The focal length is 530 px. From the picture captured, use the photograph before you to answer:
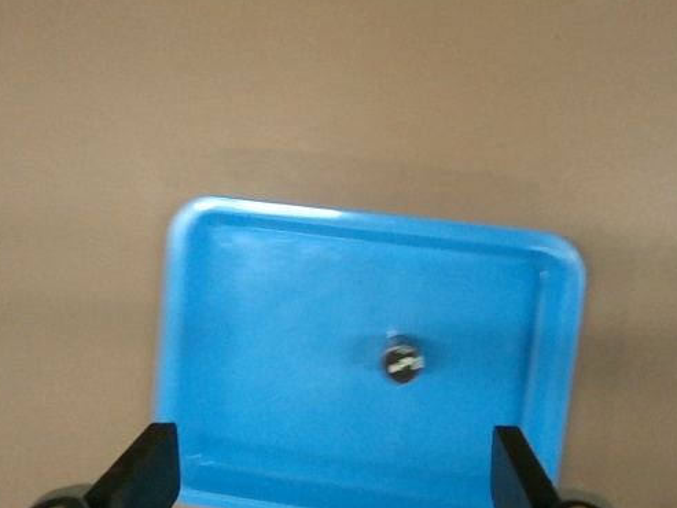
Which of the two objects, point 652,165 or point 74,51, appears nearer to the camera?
point 652,165

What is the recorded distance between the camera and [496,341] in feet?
1.46

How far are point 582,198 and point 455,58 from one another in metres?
0.15

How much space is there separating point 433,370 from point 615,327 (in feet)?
0.51

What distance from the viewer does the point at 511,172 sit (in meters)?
0.43

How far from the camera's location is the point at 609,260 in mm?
426

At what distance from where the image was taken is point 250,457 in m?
0.48

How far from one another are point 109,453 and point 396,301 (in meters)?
0.30

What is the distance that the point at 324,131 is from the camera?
1.468 feet

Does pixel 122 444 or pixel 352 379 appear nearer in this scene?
pixel 352 379

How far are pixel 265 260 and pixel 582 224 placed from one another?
267 mm

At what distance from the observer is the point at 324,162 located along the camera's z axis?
0.45m

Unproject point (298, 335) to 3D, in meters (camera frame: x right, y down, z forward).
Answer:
(-0.034, 0.071, 0.465)

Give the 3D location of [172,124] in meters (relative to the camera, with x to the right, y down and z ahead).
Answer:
(-0.142, -0.111, 0.464)

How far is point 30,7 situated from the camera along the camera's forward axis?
472mm

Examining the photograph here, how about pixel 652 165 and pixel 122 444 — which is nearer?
pixel 652 165

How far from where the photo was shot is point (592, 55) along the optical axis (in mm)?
415

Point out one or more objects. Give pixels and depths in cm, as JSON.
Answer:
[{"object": "capacitor", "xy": [401, 359], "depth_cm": 40.6}, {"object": "tray", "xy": [267, 315], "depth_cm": 46.7}]
